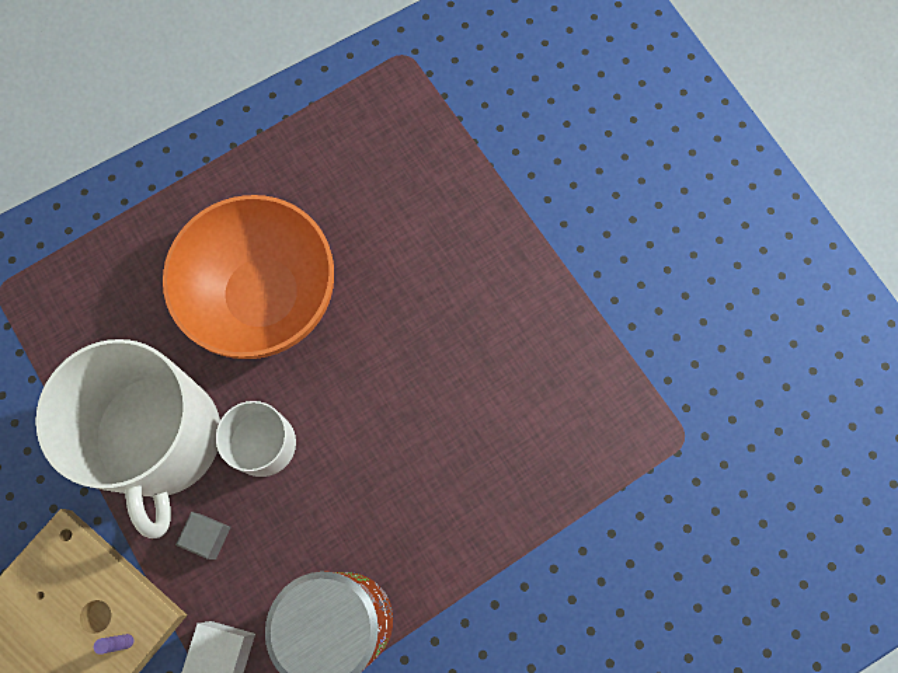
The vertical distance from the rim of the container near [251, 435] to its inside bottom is 0.037 meters.
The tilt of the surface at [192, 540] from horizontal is 1 degree.
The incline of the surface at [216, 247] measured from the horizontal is 44 degrees.
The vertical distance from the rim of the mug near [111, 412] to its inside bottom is 0.088 meters.
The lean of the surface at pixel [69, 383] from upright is 1 degree.
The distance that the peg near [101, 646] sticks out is 0.045 meters.
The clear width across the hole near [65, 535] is 0.009 meters.
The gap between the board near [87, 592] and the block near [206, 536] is 0.034 meters.
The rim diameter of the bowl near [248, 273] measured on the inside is 0.119 meters.
